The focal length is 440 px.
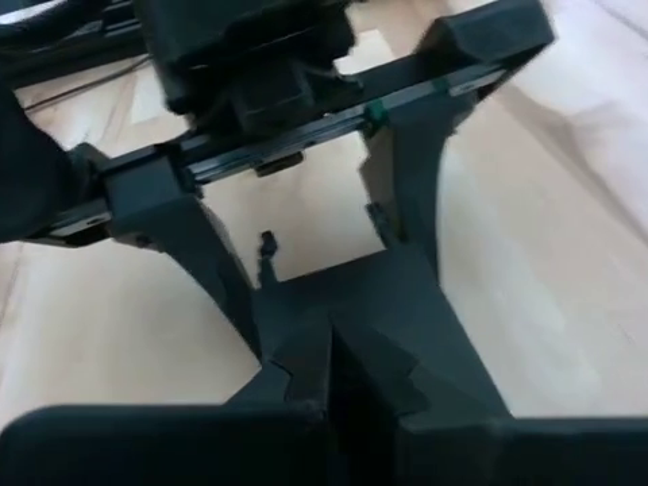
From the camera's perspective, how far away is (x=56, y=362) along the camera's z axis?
0.203 meters

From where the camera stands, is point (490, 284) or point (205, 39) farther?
point (490, 284)

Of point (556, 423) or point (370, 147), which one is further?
point (370, 147)

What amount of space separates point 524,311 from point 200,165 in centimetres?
14.1

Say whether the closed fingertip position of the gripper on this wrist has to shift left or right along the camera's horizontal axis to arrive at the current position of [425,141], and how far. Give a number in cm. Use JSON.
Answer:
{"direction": "right", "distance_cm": 3.4}

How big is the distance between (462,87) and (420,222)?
50 mm

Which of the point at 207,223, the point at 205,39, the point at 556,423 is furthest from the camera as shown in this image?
the point at 207,223

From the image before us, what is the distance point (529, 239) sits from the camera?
20.9 cm

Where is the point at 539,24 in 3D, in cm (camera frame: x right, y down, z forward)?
(6.9, -7.0, 14.7)

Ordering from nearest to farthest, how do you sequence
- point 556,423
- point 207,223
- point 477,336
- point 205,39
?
point 556,423, point 205,39, point 207,223, point 477,336

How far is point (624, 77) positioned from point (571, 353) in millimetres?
187

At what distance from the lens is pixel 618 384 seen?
6.41 inches

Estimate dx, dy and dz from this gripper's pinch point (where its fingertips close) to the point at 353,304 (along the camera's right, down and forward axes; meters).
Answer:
(0.009, 0.003, 0.048)

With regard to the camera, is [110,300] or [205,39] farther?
[110,300]

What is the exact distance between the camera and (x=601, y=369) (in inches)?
6.58

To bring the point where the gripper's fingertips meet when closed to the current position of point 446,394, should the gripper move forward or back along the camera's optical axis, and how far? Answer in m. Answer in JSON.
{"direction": "back", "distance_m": 0.045}

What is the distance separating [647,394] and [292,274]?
144 millimetres

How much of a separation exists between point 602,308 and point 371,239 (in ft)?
0.327

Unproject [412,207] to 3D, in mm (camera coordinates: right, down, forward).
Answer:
(33, -14, 169)

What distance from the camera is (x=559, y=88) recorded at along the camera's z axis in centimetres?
27.5

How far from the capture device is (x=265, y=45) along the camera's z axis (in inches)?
4.42

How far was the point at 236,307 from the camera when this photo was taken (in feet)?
0.521

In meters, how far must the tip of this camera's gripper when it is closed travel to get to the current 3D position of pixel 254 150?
0.068

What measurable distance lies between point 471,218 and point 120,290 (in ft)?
0.609

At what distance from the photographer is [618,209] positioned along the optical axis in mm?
211

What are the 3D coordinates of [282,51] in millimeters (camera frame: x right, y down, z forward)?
(-11, -52, 118)

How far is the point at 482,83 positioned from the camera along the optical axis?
159 mm
